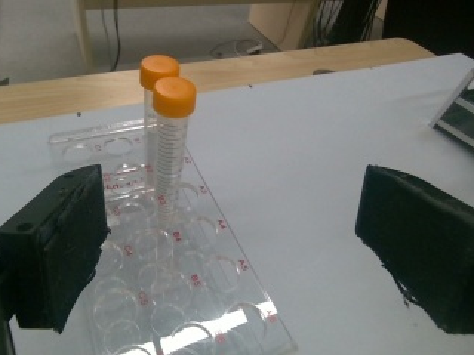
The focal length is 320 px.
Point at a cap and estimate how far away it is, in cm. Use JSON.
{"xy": [174, 90], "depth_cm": 15.2}
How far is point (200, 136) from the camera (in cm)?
31.8
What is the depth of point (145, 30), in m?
1.996
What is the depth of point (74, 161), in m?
0.186
